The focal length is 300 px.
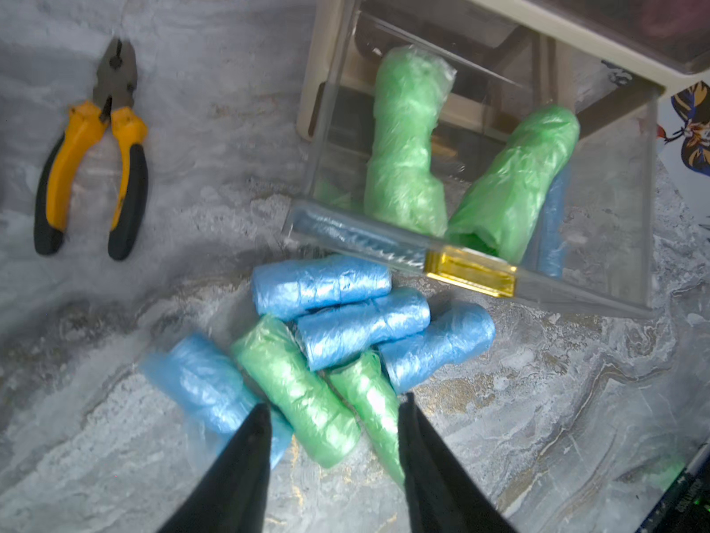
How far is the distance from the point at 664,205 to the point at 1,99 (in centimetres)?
69.0

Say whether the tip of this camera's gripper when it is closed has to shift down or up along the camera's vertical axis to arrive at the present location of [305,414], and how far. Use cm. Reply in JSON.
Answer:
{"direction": "down", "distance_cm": 4.8}

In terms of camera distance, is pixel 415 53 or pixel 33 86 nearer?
pixel 415 53

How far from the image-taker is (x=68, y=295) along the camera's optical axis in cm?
19.5

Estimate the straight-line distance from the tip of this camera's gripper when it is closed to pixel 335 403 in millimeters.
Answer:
125

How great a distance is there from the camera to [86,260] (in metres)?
0.201

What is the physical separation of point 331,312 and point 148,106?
0.216 meters

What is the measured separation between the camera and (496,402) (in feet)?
0.937

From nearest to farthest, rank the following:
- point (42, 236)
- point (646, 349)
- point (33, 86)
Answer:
point (42, 236)
point (33, 86)
point (646, 349)

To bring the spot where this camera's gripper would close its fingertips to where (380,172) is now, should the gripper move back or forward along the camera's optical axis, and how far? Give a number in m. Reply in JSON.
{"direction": "forward", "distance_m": 0.060}

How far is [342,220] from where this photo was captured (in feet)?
0.378

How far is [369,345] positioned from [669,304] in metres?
0.388

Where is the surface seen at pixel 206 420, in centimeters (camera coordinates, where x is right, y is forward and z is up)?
(-9.2, 18.2, -8.8)

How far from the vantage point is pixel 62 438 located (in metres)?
0.185

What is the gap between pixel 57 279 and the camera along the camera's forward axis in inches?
7.65

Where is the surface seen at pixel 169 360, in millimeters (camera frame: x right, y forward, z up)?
(-114, 177, -53)

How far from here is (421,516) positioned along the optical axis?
0.280 ft

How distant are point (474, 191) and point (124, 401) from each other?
0.262 m

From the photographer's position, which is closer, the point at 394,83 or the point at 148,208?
the point at 394,83

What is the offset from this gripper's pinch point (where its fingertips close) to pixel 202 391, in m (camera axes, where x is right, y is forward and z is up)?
(-0.088, 0.084, -0.026)

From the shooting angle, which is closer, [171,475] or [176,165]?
[171,475]

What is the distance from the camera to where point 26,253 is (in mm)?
191

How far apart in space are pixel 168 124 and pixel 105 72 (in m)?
0.051

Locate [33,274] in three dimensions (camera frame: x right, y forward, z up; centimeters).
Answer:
(-22.1, 19.0, -0.5)

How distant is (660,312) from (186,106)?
1.778 ft

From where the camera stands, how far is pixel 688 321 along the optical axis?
380 mm

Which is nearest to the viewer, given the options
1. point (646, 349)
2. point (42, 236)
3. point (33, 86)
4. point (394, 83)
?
point (394, 83)
